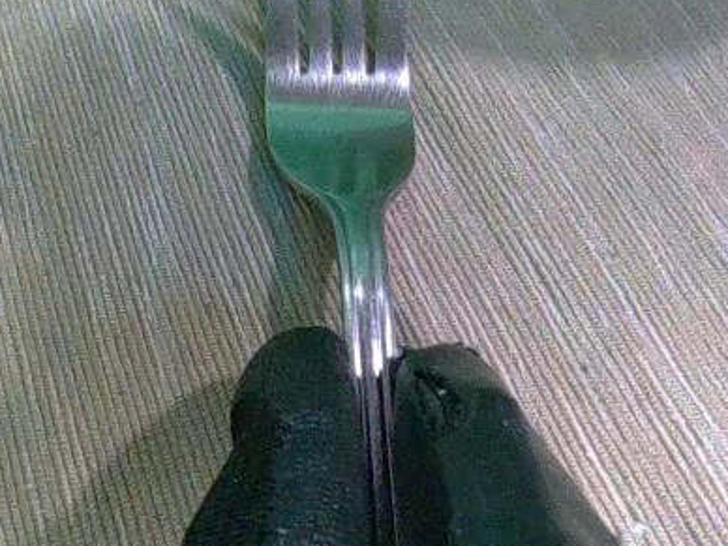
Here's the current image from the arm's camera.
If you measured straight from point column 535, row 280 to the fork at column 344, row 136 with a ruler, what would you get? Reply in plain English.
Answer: That's roughly 0.039 m.
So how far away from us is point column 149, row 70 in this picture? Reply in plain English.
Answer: The camera is 0.142 m from point column 149, row 70.
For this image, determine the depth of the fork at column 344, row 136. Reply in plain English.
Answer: I'd estimate 0.127 m.
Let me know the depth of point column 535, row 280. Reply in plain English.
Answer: It's roughly 0.123 m from the lens.
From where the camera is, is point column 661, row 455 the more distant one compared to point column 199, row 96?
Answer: no
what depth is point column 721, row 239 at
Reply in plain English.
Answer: 0.130 m from the camera.
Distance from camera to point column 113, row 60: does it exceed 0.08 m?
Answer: yes
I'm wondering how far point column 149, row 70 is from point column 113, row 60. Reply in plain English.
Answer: That's roughly 0.008 m.
